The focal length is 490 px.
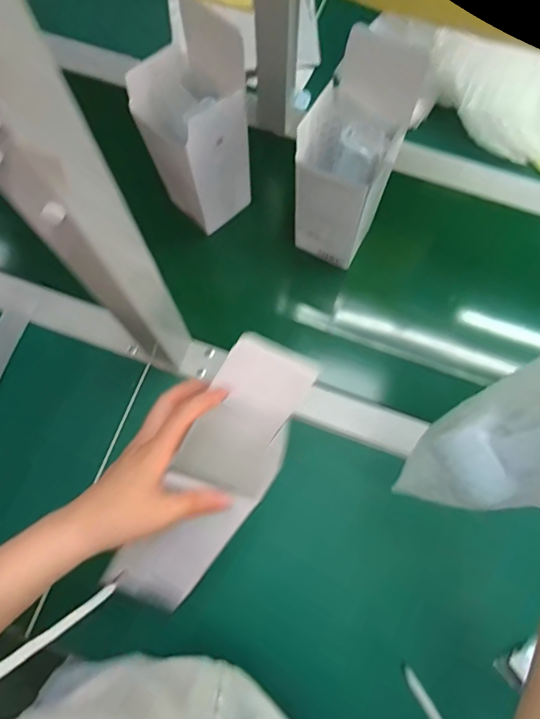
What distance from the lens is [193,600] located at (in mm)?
487

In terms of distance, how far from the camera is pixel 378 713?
407 millimetres

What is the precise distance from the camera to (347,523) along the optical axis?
1.606ft

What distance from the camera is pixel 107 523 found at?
13.06 inches

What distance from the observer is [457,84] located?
0.565m

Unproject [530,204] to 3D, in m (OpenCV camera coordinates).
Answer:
(0.340, -0.202, 0.632)

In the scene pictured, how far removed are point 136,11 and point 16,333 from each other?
1.636ft

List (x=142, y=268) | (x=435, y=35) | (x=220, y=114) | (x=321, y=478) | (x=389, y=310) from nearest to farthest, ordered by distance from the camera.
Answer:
(x=142, y=268)
(x=220, y=114)
(x=321, y=478)
(x=435, y=35)
(x=389, y=310)

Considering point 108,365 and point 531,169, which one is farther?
point 531,169

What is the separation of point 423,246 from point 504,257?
0.159 meters

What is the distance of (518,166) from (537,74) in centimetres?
10.1

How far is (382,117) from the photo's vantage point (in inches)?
17.23

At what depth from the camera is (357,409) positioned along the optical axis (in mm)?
550

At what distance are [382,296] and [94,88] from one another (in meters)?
0.714

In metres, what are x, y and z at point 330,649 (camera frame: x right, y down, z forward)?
(0.055, 0.265, 0.444)

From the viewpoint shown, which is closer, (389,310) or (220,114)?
(220,114)

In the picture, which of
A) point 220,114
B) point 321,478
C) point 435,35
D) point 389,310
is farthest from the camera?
point 389,310

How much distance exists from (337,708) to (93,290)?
403 mm

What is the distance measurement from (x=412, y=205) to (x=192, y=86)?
0.637 meters

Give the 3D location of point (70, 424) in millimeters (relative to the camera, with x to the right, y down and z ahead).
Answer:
(-227, 74, 554)

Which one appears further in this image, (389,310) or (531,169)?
(389,310)

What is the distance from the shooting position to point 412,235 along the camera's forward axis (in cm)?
101.3

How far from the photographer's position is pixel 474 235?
3.130 feet
